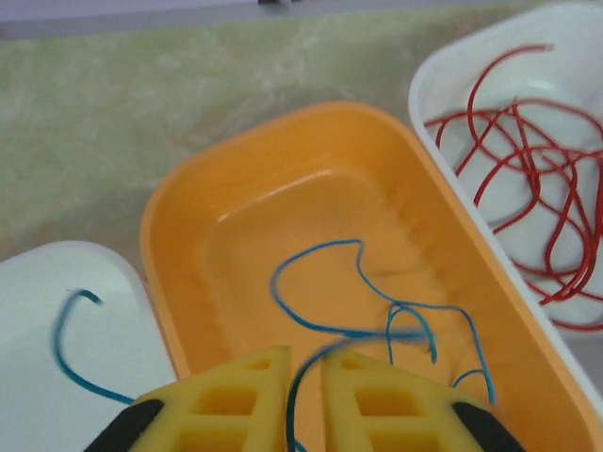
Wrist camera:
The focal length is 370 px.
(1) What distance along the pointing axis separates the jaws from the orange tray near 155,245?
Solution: 9.8 centimeters.
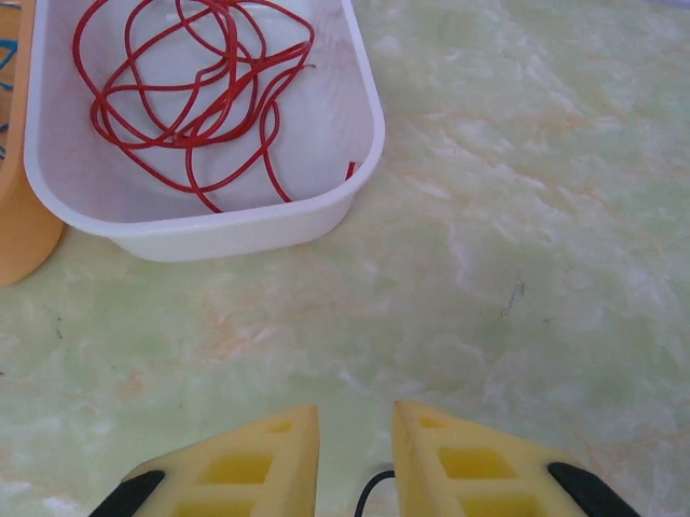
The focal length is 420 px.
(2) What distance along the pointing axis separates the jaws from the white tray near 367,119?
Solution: 15.6 centimeters.
